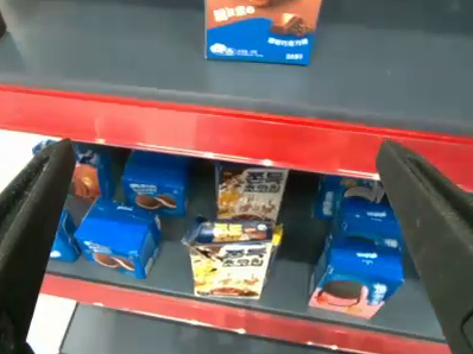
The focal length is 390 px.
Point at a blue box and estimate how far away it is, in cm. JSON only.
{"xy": [266, 10], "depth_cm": 28.9}
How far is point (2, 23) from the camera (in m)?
0.366
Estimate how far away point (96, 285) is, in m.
0.653
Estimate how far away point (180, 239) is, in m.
0.691
